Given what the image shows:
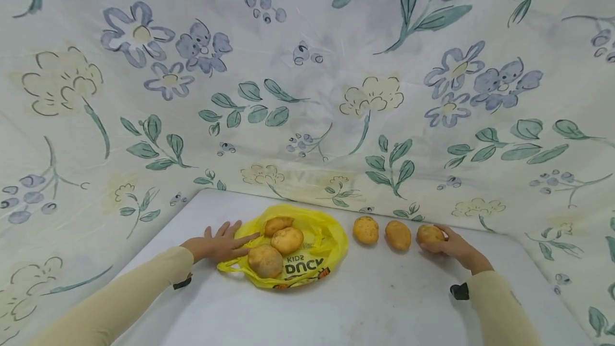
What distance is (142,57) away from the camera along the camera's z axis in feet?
1.492

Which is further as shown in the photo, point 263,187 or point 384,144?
point 263,187

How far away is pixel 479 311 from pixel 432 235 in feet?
0.711

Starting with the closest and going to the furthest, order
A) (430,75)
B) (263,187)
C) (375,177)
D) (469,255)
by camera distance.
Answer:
(430,75), (469,255), (375,177), (263,187)

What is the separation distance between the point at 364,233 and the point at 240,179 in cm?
40.2

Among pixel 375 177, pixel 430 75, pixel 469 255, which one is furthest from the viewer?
pixel 375 177

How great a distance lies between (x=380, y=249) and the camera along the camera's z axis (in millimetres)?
613

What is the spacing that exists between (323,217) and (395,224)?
207 millimetres

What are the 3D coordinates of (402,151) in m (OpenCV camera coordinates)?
(0.234, -0.059, 0.562)

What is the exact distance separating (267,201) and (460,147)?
0.575 metres

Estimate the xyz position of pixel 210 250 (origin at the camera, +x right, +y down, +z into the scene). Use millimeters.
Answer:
(-201, 180, 501)

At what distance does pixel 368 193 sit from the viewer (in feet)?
2.149

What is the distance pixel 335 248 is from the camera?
0.539 meters

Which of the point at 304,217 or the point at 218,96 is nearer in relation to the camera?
the point at 218,96

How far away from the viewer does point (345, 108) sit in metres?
0.518

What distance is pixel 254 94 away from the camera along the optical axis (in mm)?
544

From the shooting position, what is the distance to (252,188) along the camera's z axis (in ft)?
2.408

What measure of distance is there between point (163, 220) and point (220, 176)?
196mm

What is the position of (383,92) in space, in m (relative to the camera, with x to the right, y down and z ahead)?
(0.160, -0.187, 0.482)

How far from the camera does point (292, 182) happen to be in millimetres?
686

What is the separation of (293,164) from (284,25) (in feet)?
1.156

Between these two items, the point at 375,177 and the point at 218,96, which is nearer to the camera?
the point at 218,96

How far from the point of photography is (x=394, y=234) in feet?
1.969
